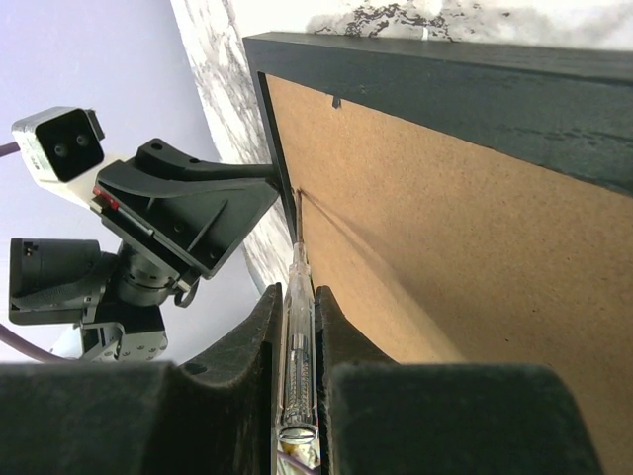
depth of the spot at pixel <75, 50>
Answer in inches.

About 20.5 in.

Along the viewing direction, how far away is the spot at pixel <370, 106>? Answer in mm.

I'd estimate 109 mm.

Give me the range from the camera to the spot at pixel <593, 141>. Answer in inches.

About 2.2 in from the camera.

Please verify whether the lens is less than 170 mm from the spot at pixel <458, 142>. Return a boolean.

true

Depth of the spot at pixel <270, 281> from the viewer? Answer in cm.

Its depth is about 58.6 cm.

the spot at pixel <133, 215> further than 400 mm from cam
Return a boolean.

false

